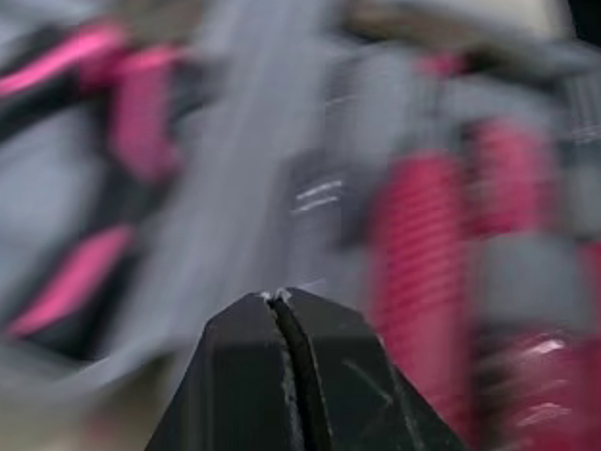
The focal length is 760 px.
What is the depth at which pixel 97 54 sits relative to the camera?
0.607 feet

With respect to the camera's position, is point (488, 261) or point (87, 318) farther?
point (488, 261)

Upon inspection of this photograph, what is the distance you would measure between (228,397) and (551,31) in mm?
306

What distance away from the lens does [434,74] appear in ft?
0.788

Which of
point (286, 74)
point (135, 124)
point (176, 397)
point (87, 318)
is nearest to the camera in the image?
point (176, 397)

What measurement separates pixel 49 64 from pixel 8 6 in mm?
32

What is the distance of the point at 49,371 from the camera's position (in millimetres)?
124

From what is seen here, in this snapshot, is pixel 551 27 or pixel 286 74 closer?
pixel 286 74

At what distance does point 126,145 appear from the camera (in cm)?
16.8

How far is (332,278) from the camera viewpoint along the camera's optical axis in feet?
0.553

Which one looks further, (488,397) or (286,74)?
(286,74)

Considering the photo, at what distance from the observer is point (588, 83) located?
0.270 metres

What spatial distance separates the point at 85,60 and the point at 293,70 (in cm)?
5.9

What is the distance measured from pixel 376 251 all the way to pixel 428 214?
0.020 m

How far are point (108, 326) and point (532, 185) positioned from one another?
0.422ft

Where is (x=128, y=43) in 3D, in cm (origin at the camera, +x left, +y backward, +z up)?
(4.4, -19.2, 4.7)

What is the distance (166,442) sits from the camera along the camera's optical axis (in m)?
0.066

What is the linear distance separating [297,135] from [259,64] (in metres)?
0.026

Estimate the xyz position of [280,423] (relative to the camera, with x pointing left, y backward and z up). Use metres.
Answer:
(0.002, -0.065, -0.017)

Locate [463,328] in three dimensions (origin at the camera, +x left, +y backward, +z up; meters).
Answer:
(-0.036, -0.170, -0.023)

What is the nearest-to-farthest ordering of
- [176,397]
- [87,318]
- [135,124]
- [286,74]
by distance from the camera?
1. [176,397]
2. [87,318]
3. [135,124]
4. [286,74]

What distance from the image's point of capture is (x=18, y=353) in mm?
125

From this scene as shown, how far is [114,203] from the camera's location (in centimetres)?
15.6
